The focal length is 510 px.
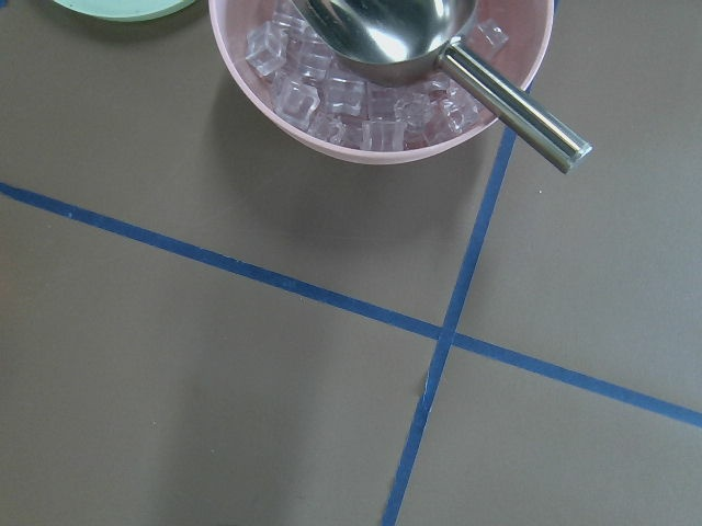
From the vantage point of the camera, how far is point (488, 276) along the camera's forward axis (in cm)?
37.4

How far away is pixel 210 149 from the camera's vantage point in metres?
0.38

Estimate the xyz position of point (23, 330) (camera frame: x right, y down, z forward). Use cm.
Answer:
(-23.5, 4.9, 36.1)

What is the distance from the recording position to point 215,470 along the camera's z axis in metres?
0.36

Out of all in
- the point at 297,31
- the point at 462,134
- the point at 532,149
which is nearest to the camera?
the point at 462,134

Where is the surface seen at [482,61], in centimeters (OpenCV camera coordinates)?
(7.2, -11.0, 28.0)

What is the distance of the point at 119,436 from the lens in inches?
14.01

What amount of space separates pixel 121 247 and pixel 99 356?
8.0 centimetres

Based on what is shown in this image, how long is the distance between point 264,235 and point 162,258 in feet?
0.25

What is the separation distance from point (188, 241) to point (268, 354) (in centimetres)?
10.1

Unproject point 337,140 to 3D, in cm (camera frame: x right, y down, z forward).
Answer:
(-1.0, -7.8, 32.7)

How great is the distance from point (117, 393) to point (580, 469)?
0.33 metres

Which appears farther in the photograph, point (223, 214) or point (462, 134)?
point (223, 214)

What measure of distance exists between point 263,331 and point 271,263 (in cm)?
5.0

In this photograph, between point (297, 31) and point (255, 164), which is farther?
point (255, 164)

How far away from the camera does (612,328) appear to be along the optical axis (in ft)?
1.22

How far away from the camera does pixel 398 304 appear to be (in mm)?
370

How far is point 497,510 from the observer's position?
14.09 inches

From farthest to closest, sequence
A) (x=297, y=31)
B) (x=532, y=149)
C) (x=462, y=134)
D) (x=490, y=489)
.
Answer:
(x=532, y=149) > (x=490, y=489) > (x=297, y=31) > (x=462, y=134)

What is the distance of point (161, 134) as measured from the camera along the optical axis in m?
0.38

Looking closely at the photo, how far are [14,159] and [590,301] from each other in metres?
0.44

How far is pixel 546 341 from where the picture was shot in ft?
1.22

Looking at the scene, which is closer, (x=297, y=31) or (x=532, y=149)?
(x=297, y=31)
